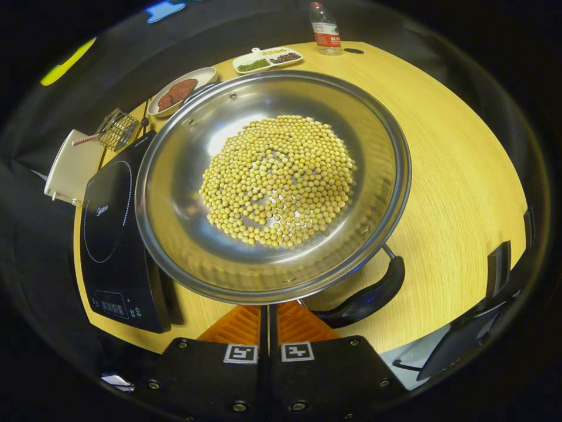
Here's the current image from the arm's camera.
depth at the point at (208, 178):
20cm
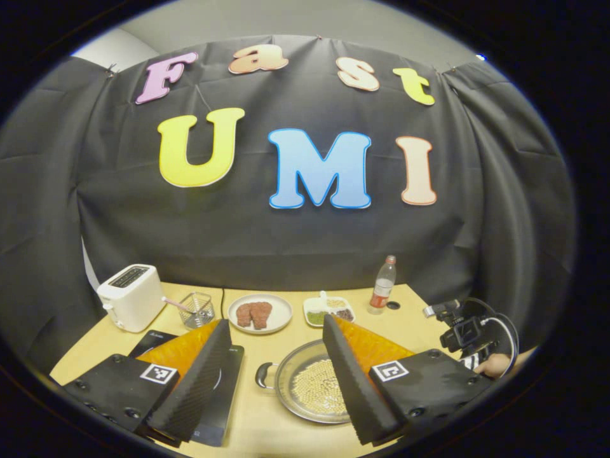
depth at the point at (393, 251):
83cm
